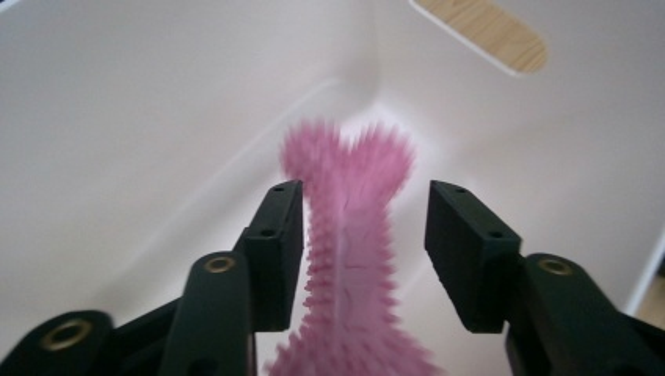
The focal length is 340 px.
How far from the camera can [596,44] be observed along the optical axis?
0.140m

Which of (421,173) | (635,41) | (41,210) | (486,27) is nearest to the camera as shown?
(635,41)

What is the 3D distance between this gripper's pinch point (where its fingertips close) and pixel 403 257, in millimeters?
130

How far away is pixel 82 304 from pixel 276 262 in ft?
0.594

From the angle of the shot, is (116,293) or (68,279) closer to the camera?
(68,279)

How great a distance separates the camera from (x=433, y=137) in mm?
250

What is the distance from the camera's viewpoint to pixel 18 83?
0.380ft

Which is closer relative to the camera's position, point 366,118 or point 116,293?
point 116,293

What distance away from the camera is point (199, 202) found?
22.5 centimetres

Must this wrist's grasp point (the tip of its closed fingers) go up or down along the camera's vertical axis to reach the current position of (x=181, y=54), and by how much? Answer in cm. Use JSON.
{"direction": "up", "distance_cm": 7.0}

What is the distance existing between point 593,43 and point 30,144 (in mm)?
230

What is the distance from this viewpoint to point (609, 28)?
13.3 centimetres

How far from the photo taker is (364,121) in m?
0.257

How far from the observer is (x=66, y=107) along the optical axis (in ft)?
0.436

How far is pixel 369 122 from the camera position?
0.257 meters

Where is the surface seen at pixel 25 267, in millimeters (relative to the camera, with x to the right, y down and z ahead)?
(-141, 36, 155)

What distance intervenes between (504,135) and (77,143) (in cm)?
22.4

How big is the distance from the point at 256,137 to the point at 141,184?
3.15 inches

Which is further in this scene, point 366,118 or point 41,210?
point 366,118

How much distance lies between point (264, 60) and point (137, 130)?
0.082 meters

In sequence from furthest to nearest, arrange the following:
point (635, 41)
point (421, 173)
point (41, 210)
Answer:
1. point (421, 173)
2. point (41, 210)
3. point (635, 41)

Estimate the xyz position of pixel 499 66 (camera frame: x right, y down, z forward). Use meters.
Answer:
(0.089, -0.065, 0.180)

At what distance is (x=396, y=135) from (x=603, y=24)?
0.138 meters

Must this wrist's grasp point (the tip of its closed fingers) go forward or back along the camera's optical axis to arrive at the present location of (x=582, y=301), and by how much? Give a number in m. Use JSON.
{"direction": "back", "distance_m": 0.054}

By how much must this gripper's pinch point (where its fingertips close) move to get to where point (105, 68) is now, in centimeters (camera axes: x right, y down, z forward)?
(-10.1, -5.6, 2.2)

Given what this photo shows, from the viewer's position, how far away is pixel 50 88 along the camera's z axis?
124 mm

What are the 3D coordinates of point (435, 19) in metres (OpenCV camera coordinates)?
(0.057, -0.094, 0.188)
